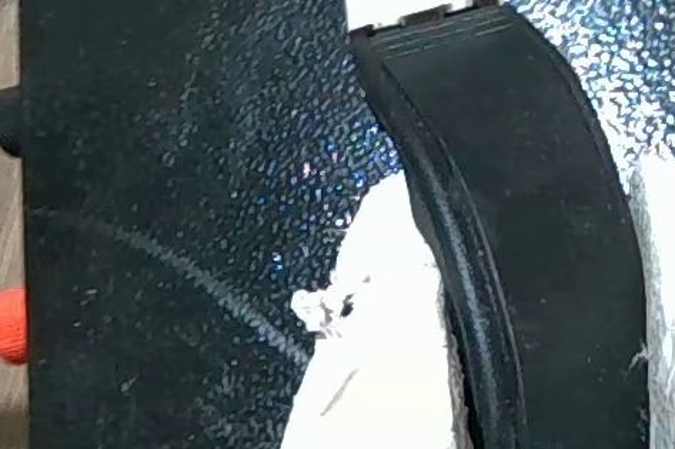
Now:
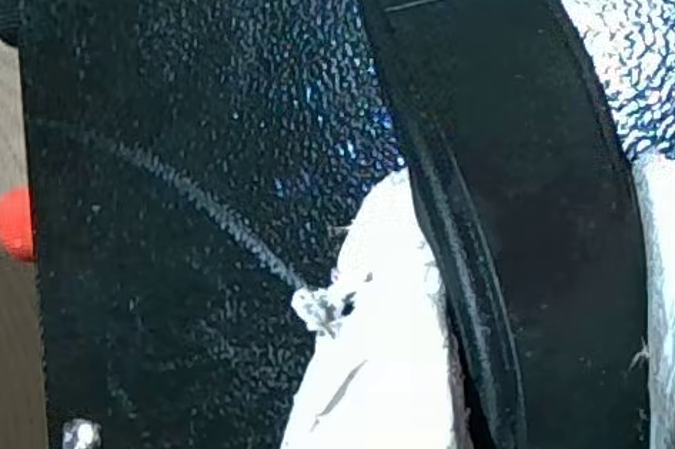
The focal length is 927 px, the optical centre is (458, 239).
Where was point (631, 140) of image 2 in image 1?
out of view
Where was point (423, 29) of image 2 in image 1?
moved
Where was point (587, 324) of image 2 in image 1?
moved
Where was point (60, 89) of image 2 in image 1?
moved
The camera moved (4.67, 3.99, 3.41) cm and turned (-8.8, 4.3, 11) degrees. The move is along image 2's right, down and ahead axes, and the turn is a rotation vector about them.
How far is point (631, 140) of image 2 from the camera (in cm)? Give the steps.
In image 1: out of view, so can't triangulate
Estimated depth ≈ 13.3 cm
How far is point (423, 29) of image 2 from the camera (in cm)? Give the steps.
In image 1: it moved, so can't triangulate
Estimated depth ≈ 12.7 cm
